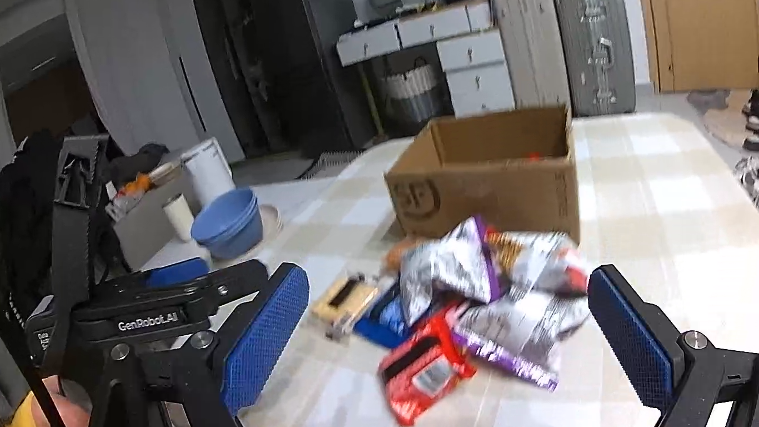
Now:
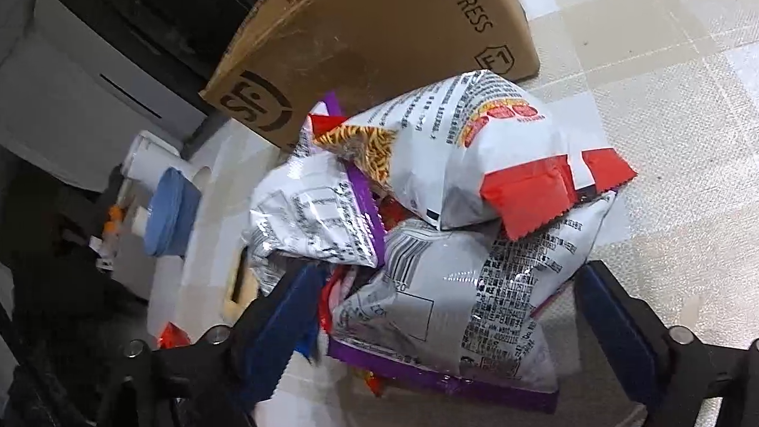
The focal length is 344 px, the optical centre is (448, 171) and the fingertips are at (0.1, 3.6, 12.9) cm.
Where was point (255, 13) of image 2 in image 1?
[419, 138]
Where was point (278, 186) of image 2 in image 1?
[450, 249]
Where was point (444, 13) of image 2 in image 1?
[549, 203]
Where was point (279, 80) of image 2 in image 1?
[442, 192]
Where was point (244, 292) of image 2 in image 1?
[350, 301]
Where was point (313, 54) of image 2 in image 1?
[476, 190]
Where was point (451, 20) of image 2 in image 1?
[550, 207]
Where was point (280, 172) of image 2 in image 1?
[451, 240]
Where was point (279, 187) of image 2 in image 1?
[452, 250]
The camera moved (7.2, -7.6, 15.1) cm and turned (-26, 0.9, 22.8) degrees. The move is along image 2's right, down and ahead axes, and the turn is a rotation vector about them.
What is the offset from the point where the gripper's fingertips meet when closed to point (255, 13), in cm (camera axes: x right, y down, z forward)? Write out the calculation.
Match in image 1: (419, 138)
Lens distortion: too large to triangulate
Depth: about 23.9 cm
Right of the camera: about -16.6 cm
Down from the camera: about -13.7 cm
Offset = (right, down, depth) - fingertips = (-16.6, -13.7, 23.9) - (0.1, 3.6, 12.9) = (-16.7, -17.3, 11.0) cm
Between the fingers? no
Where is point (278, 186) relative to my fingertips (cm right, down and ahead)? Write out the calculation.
Match in image 1: (450, 249)
Lens distortion: too large to triangulate
Depth: about 13.5 cm
Right of the camera: about -7.3 cm
Down from the camera: about 0.6 cm
Offset = (right, down, depth) - fingertips = (-7.3, 0.6, 13.5) - (0.1, 3.6, 12.9) = (-7.4, -3.0, 0.6) cm
Between the fingers? no
